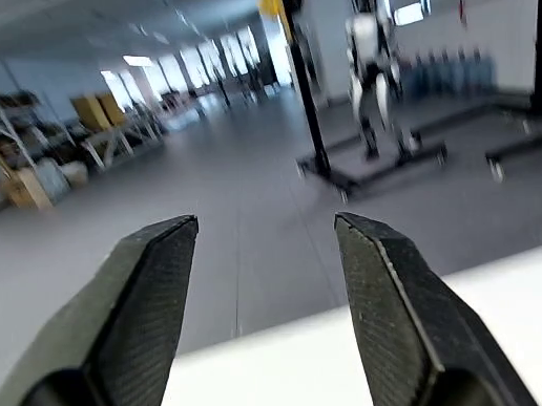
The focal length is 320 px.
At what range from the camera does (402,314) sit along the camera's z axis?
60 mm

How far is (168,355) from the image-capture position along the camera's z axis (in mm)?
76

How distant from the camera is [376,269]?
0.229 feet

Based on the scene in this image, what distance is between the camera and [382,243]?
7.2 cm

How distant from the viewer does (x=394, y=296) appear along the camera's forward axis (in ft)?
0.20
